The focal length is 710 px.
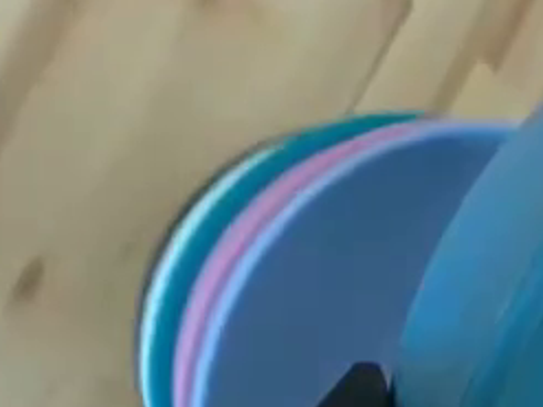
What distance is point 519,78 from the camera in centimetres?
38.0

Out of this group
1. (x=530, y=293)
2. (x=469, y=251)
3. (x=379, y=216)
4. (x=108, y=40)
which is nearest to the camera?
(x=530, y=293)

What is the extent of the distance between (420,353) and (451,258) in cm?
1.5

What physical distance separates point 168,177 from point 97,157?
0.030 meters

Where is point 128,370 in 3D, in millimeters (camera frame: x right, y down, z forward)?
(-63, 75, 316)

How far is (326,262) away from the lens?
17.5cm

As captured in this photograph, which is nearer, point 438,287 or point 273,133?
point 438,287

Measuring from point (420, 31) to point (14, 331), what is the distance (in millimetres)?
234

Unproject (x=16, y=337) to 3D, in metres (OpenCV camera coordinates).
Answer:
(-0.105, 0.056, 0.299)

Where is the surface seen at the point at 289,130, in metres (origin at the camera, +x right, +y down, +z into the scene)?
(0.009, -0.033, 0.335)

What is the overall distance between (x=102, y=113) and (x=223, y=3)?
0.072 metres

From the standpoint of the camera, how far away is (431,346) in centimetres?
8.6

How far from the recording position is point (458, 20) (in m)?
0.364

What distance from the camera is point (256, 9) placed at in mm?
327

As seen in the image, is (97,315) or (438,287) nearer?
(438,287)

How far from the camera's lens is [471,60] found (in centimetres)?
36.9

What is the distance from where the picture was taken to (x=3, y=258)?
0.970 feet

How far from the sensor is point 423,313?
9.5 cm

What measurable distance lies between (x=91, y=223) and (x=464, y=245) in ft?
0.775

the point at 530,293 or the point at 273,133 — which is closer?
the point at 530,293

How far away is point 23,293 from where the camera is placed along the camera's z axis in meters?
0.299

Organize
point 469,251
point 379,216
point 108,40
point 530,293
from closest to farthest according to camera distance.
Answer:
point 530,293
point 469,251
point 379,216
point 108,40

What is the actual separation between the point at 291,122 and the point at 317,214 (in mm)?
167
